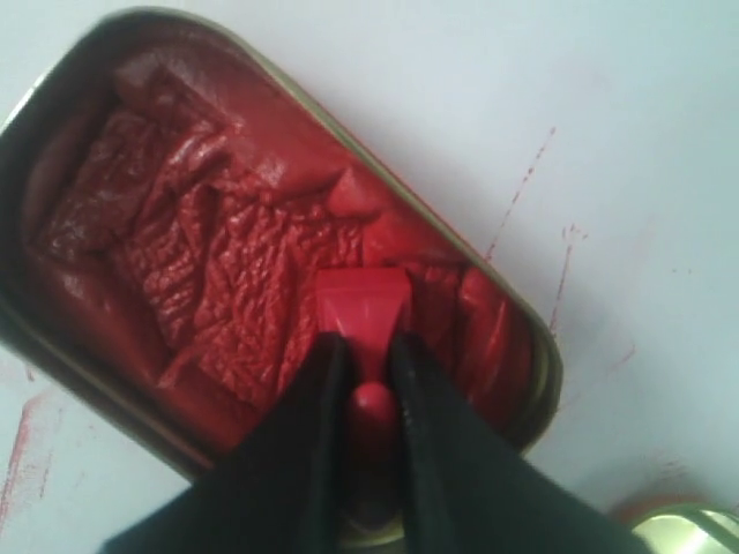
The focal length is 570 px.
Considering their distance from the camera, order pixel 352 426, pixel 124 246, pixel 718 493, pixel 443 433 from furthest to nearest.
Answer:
pixel 718 493, pixel 124 246, pixel 352 426, pixel 443 433

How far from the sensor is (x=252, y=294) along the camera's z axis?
0.451 feet

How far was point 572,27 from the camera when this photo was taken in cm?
13.8

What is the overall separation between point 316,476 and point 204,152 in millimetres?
77

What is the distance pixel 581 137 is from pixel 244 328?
96mm

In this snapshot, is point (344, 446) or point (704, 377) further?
point (704, 377)

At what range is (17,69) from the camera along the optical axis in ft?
0.43

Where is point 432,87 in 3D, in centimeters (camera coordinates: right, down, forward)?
(1.6, -4.0, 13.9)

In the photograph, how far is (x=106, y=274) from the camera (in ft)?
0.42

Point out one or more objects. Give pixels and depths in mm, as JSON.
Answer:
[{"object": "ink tin", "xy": [46, 151], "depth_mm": 124}, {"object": "red stamp", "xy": [364, 302], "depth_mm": 117}]

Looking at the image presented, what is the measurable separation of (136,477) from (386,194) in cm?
10.0

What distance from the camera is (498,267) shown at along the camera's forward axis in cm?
14.7

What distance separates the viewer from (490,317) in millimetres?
142

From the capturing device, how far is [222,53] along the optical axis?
0.13 meters

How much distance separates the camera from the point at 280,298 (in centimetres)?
13.7

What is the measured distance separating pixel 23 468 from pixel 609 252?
0.533ft

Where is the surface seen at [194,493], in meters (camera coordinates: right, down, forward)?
(-0.021, 0.030, 0.071)

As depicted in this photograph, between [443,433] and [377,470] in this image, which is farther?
[377,470]
